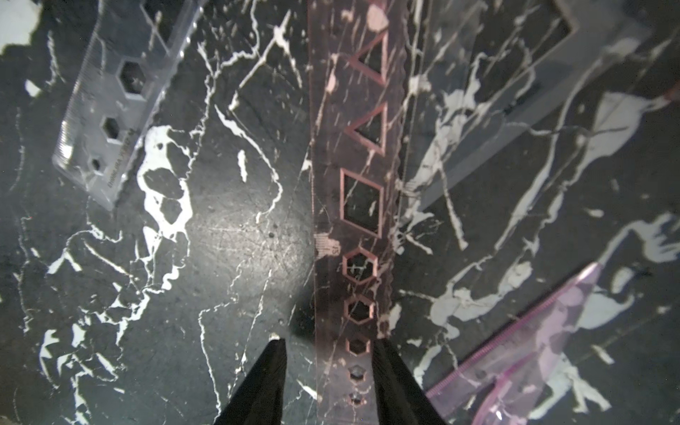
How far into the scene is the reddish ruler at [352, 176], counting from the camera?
9.0 centimetres
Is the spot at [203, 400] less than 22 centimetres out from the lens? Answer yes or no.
yes
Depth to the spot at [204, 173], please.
9.7 centimetres
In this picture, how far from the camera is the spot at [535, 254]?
8.9 centimetres
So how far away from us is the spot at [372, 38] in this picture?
7.9 centimetres
